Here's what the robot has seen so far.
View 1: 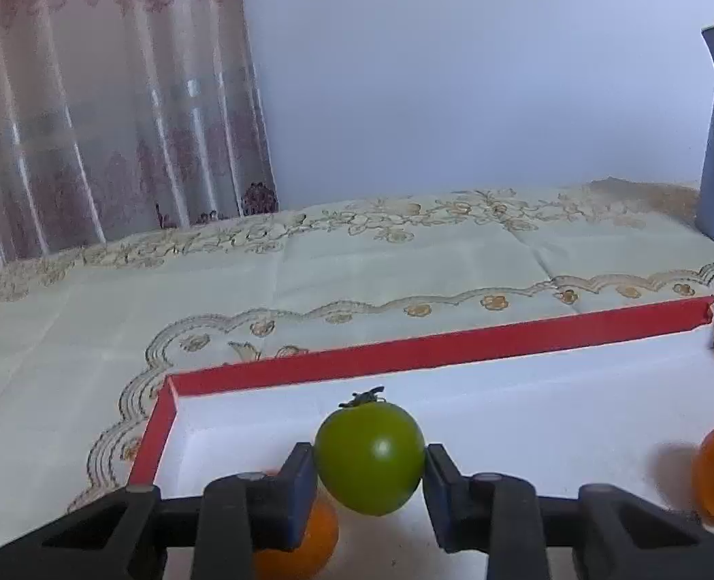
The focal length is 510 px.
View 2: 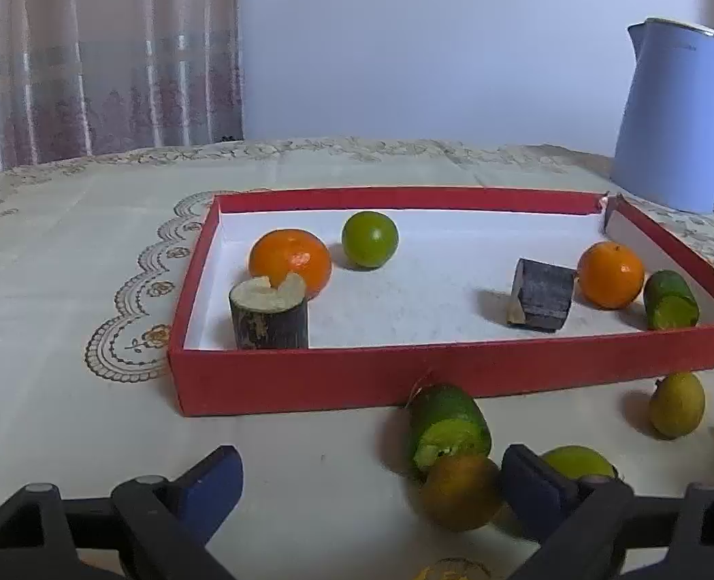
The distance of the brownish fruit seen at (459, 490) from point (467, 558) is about 0.9 inches.
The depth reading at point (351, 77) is 45.6 inches.
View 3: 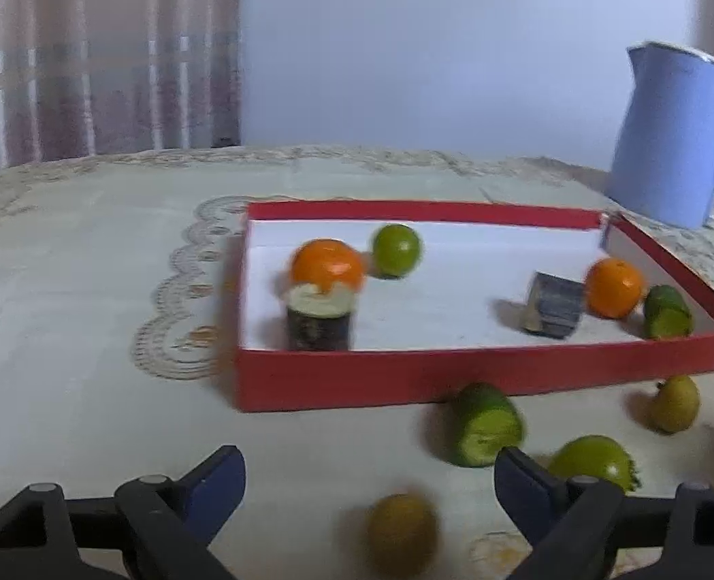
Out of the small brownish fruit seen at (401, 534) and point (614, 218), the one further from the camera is point (614, 218).
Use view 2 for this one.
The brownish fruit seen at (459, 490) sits 5.6 inches from the camera.
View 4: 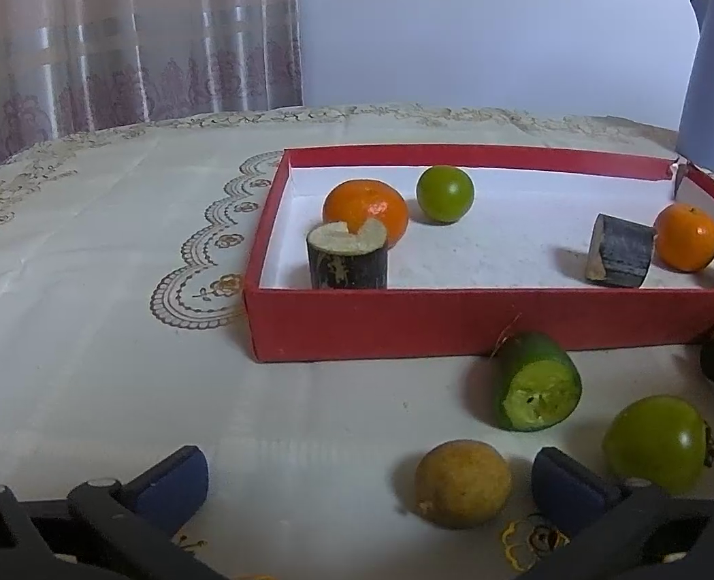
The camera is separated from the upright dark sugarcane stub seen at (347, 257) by 7.9 inches.
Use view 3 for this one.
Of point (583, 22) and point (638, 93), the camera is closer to point (638, 93).
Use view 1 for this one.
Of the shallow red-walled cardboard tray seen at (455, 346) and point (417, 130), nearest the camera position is the shallow red-walled cardboard tray seen at (455, 346).
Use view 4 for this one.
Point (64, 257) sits 11.2 inches from the camera.
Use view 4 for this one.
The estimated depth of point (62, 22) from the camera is 27.1 inches.
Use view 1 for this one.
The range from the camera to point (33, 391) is 11.4 inches.
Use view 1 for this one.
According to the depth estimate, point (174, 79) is 38.9 inches from the camera.
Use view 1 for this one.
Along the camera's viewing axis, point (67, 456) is 9.1 inches out.
